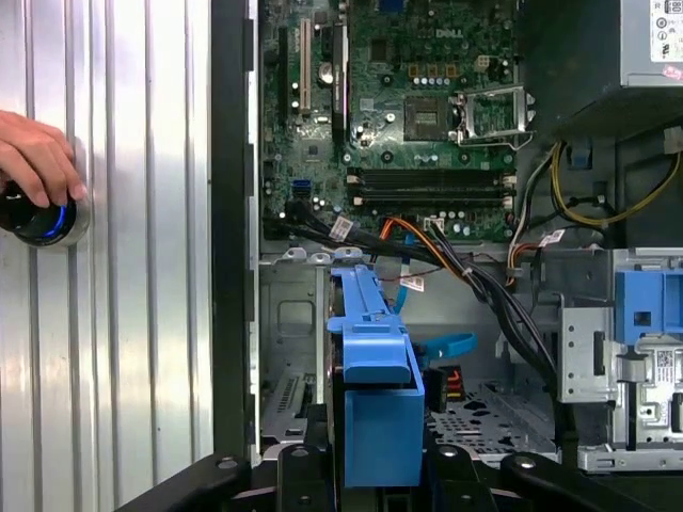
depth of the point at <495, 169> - 40.9 cm
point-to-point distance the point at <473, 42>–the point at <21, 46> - 45.2 cm
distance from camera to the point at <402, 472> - 11.1 cm
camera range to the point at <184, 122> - 42.6 cm
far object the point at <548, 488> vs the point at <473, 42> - the point at <473, 42>
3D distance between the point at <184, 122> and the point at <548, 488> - 43.2 cm
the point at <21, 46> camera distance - 42.4 cm
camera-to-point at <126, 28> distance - 42.5 cm
